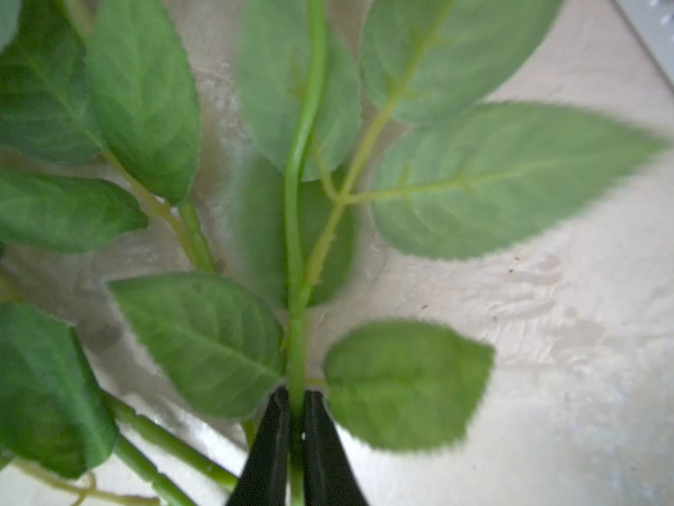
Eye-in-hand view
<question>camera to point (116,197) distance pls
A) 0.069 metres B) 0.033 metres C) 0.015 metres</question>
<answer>A</answer>
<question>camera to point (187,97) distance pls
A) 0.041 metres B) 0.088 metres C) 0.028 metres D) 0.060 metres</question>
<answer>D</answer>
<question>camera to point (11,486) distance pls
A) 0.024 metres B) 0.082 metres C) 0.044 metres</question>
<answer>B</answer>
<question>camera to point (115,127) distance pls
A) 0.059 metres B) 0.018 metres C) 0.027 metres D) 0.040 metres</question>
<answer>A</answer>
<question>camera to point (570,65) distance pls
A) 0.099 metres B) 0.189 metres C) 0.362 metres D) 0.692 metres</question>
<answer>A</answer>
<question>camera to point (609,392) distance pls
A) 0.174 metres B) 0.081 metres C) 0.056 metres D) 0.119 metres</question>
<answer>D</answer>
